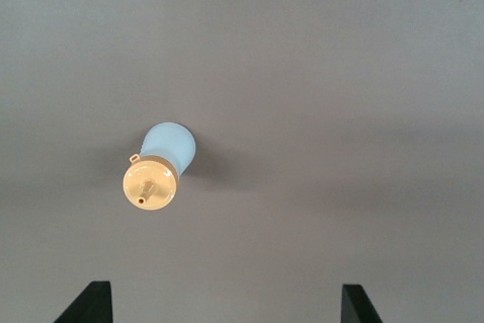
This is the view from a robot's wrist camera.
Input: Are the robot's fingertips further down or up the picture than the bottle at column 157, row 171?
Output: down
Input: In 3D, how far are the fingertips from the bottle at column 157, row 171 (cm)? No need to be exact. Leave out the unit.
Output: 24
